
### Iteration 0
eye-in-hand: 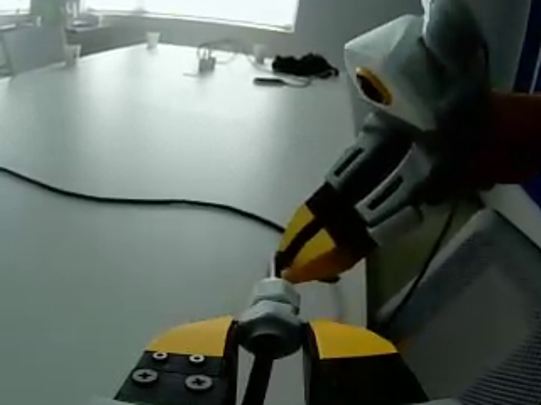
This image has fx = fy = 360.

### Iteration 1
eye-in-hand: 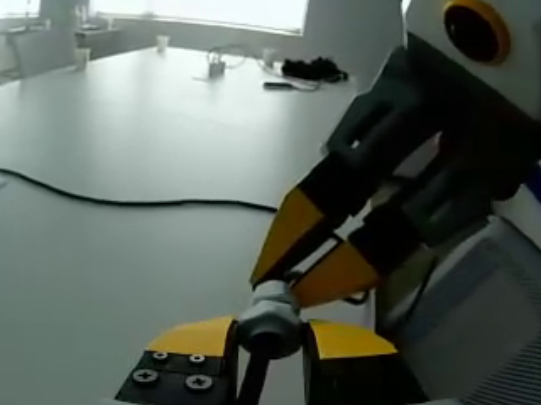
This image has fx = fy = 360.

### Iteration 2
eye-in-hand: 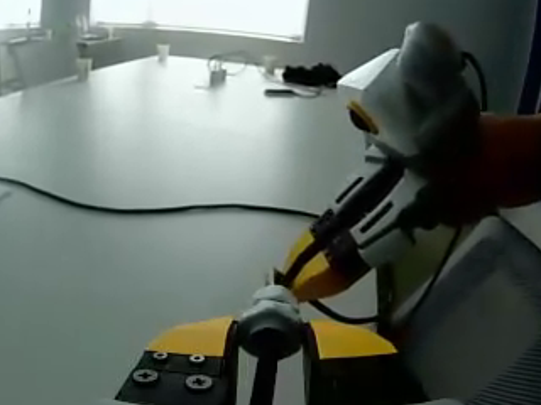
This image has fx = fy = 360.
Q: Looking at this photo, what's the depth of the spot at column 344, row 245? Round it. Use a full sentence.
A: In this image, the depth of the spot at column 344, row 245 is roughly 9 inches.
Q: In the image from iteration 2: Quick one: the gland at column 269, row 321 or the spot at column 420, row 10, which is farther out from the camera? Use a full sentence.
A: Comparing the gland at column 269, row 321 and the spot at column 420, row 10, the more distant object is the spot at column 420, row 10.
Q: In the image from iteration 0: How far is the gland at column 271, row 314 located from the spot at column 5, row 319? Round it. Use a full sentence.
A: From the gland at column 271, row 314 to the spot at column 5, row 319 it is 12 inches.
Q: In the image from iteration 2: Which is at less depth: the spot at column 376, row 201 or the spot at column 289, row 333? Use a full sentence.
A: Depth-wise, of the spot at column 376, row 201 and the spot at column 289, row 333, the nearer is the spot at column 289, row 333.
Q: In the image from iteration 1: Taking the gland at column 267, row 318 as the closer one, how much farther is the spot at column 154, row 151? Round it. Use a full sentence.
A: Relative to the camera, the spot at column 154, row 151 is deeper than the gland at column 267, row 318 by 22 inches.
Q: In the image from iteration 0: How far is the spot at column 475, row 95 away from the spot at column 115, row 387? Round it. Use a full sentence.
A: The straight-line distance between the spot at column 475, row 95 and the spot at column 115, row 387 is 13 inches.
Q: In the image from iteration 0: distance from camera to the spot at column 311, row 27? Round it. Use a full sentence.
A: The camera's distance to the spot at column 311, row 27 comes out to 86 inches.
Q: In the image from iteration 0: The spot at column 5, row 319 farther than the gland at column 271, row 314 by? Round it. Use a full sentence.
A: The distance from the camera to the spot at column 5, row 319 exceeds that to the gland at column 271, row 314 by 6 inches.
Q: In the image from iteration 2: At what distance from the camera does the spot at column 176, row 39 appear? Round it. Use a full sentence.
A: The z-distance from the camera to the spot at column 176, row 39 is 98 inches.
